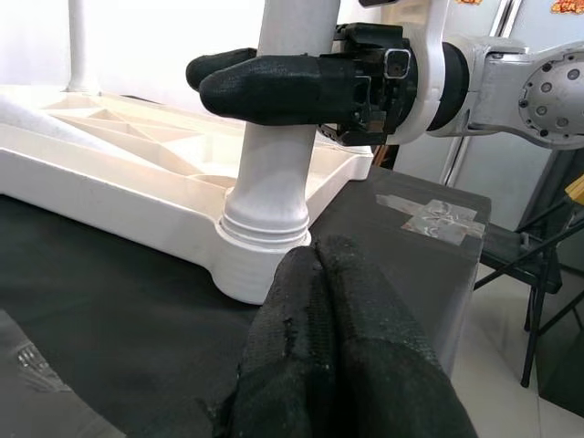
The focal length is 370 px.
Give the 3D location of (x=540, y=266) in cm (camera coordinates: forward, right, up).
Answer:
(101.1, 67.3, -13.4)

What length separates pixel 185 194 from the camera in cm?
26.5

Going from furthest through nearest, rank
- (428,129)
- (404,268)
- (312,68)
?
(404,268) > (428,129) > (312,68)

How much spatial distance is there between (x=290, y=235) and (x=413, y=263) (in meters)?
0.170

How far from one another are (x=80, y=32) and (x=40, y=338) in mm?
485

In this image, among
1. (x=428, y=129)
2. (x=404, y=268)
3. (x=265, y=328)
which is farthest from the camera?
(x=404, y=268)

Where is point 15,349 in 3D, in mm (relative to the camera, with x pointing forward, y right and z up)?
(179, -137, -64)

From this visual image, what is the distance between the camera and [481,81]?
21.9cm

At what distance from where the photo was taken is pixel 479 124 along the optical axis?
0.760 ft

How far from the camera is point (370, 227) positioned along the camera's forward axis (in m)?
0.415

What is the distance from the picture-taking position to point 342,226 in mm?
401

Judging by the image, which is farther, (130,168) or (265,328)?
(130,168)

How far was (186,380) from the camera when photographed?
18.1 cm

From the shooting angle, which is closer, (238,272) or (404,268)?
(238,272)

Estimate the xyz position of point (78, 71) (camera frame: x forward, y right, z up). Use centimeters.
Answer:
(52.6, -30.9, 21.0)

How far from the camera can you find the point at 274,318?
6.6cm

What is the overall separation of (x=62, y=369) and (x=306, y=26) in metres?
0.202

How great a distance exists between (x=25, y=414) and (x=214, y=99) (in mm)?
151

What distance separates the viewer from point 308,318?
0.064 metres

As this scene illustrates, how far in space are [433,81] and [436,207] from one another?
35.3 cm

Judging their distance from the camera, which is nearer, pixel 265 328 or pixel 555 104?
pixel 265 328

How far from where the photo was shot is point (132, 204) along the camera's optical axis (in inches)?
10.51

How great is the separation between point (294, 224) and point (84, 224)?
0.182m
